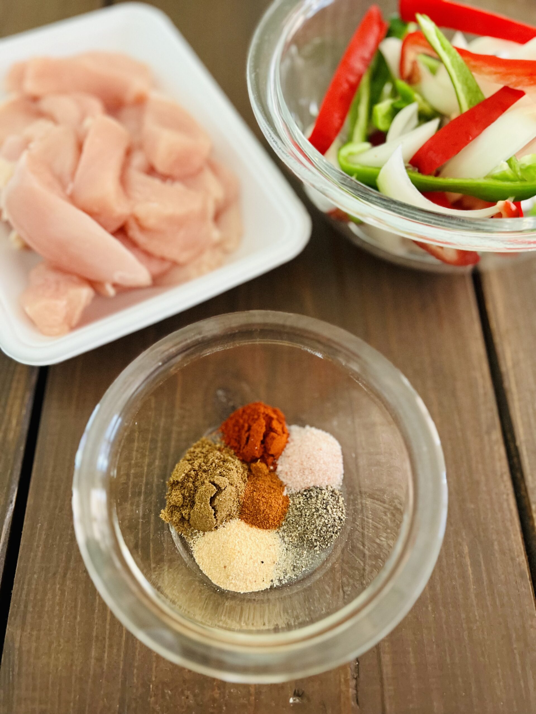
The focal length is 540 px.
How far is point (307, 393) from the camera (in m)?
0.17
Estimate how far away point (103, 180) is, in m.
0.25
